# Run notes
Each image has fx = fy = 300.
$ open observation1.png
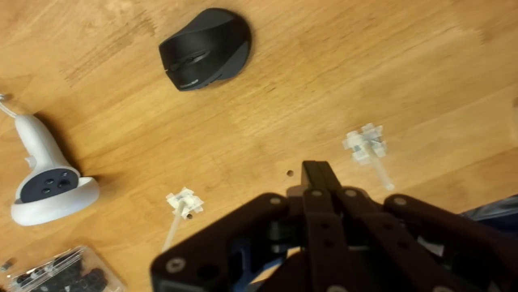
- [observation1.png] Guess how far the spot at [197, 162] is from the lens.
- 0.391 meters
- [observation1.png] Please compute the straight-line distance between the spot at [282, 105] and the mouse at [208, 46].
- 0.106 meters
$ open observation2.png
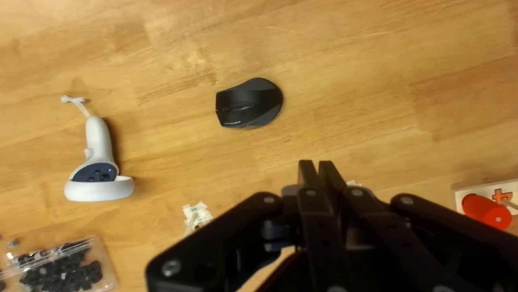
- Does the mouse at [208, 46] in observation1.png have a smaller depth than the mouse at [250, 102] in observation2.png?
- Yes
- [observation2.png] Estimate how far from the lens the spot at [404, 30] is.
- 0.426 meters
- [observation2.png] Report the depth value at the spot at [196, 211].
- 0.506 meters
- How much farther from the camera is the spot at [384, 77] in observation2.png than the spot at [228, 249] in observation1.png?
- 0.347 meters
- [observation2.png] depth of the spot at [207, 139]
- 0.479 meters
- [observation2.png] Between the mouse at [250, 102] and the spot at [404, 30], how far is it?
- 0.243 meters
